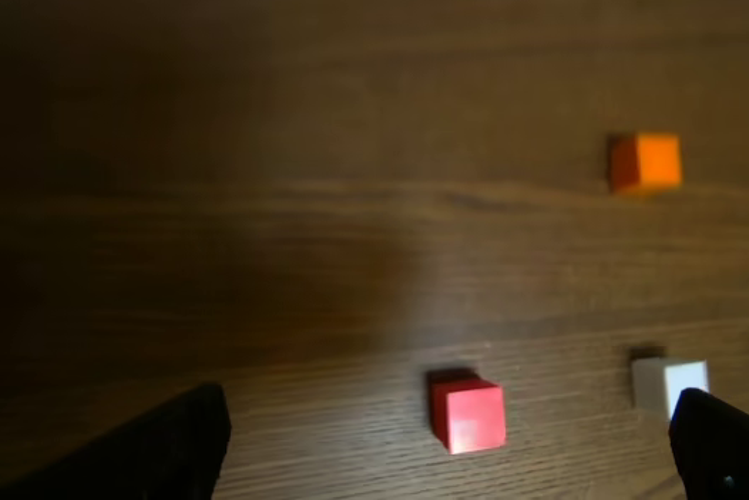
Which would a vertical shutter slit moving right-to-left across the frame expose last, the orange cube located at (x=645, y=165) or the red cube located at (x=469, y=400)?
The red cube

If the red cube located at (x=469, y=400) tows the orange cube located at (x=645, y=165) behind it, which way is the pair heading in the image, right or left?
Left

